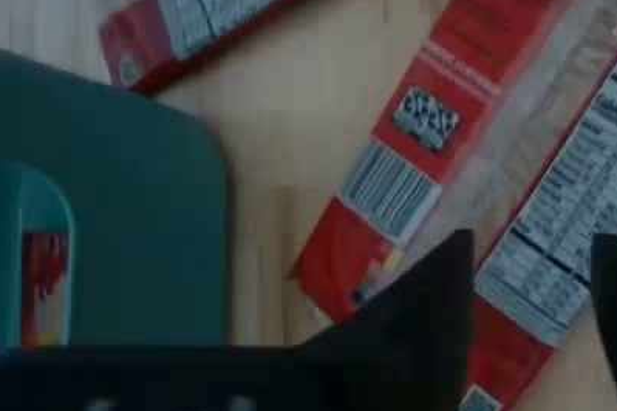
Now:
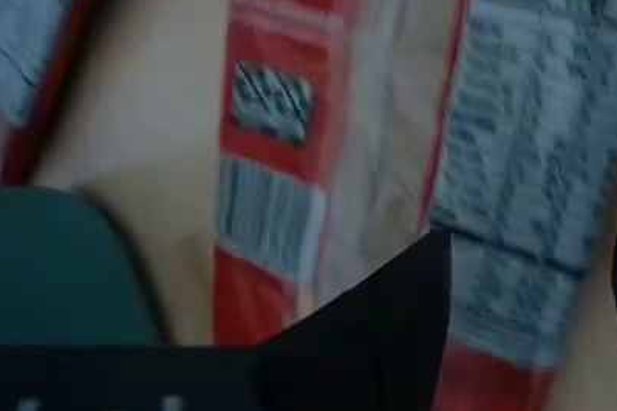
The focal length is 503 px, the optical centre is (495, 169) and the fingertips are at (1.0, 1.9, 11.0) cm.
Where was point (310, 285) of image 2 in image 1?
[403, 248]
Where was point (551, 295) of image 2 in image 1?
[572, 298]
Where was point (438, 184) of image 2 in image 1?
[525, 207]
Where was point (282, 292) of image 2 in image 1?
[378, 247]
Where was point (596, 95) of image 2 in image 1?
out of view
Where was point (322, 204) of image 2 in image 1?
[436, 196]
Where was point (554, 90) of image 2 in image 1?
out of view
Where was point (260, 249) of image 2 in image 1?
[374, 213]
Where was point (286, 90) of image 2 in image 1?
[440, 115]
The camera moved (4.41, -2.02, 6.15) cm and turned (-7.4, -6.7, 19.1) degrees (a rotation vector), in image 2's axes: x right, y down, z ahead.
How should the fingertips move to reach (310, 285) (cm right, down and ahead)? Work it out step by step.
In image 1: (403, 248)
Lens distortion: small
Without the rotation = (403, 248) rotated by (7.4, 6.7, -19.1) degrees = (482, 198)
Parallax in x = 482 - 310 = 172 px
Pixels from centre = 482 - 495 = -13 px
Depth = (focal length × move right - pixels from centre × move ahead) / parallax = (503 × 4.41 - (-13) × 6.15) / 172 = (2218.23 - (-79.95)) / 172 = 2298.18 / 172 = 13.4 cm
Right of the camera = (x - centre x) × depth / focal length = (310 - 495) × 13.4 / 503 = -4.9 cm
Down from the camera = (y - centre y) × depth / focal length = (285 - 169) × 13.4 / 503 = 3.1 cm
Offset = (right, down, depth) - fingertips = (-4.9, 3.1, 13.4) - (1.0, 1.9, 11.0) = (-5.9, 1.2, 2.4) cm
Would closing now pinch that exact spot? no
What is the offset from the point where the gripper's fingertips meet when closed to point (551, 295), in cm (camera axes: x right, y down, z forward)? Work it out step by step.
In image 1: (572, 298)
Lens distortion: small
Without the rotation = (572, 298) rotated by (7.4, 6.7, -19.1) degrees = (658, 192)
Parallax in x = 658 - 551 = 107 px
Pixels from centre = 658 - 495 = 163 px
Depth = (focal length × move right - pixels from centre × move ahead) / parallax = (503 × 4.41 - 163 × 6.15) / 107 = (2218.23 - 1002.45) / 107 = 1215.78 / 107 = 11.4 cm
Right of the camera = (x - centre x) × depth / focal length = (551 - 495) × 11.4 / 503 = 1.3 cm
Down from the camera = (y - centre y) × depth / focal length = (295 - 169) × 11.4 / 503 = 2.9 cm
Offset = (right, down, depth) - fingertips = (1.3, 2.9, 11.4) - (1.0, 1.9, 11.0) = (0.3, 1.0, 0.4) cm
Would closing now pinch that exact spot? maybe
